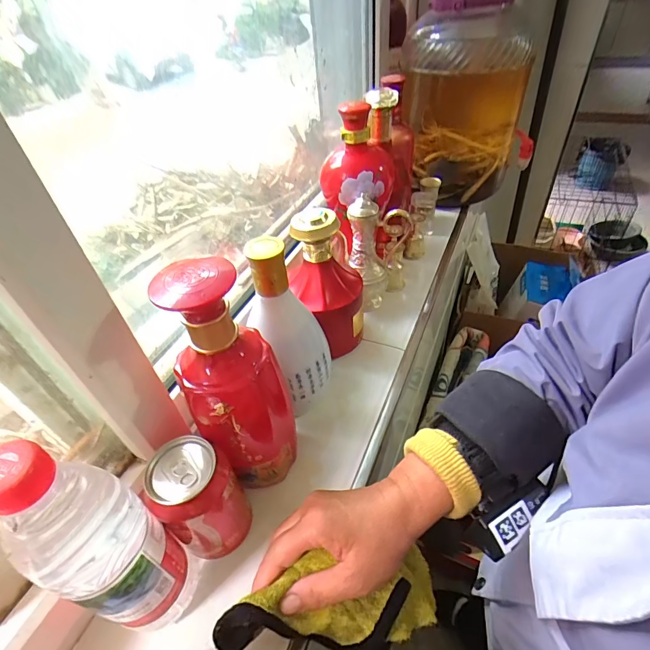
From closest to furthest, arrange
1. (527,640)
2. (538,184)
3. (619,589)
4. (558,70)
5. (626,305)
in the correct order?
1. (619,589)
2. (626,305)
3. (527,640)
4. (558,70)
5. (538,184)

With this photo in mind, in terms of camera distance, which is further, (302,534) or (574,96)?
(574,96)

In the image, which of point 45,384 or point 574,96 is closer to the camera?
point 45,384

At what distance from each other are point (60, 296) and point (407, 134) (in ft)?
1.903

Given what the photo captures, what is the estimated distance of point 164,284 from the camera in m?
0.252

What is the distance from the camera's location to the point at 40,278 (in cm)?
21.6

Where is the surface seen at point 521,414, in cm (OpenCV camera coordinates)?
(15.3, 7.0, 30.6)

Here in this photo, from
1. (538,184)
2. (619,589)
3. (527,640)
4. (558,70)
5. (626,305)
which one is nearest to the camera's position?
(619,589)

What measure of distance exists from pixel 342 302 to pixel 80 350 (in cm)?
27.4

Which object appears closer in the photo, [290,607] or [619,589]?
[619,589]

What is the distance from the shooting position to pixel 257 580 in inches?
11.28

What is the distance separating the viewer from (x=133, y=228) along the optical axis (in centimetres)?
100.8

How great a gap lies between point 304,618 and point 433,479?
13.7cm

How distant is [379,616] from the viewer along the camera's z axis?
0.913ft

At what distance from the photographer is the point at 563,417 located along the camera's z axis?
318 mm

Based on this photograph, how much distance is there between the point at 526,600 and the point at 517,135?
0.750 metres

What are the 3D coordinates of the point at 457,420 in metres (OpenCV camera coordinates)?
(0.109, 0.079, 0.322)

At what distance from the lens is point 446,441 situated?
316 millimetres

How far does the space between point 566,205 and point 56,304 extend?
95.02 inches

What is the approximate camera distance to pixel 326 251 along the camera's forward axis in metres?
0.440

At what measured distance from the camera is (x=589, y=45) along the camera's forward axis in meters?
1.038

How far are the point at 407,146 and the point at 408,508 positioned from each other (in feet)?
1.918

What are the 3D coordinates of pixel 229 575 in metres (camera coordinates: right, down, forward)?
(-0.085, 0.223, 0.349)
